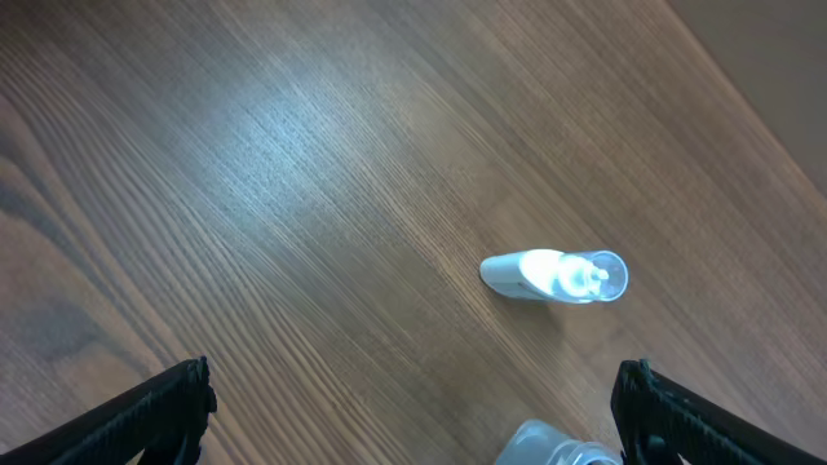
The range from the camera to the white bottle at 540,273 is 11 in.
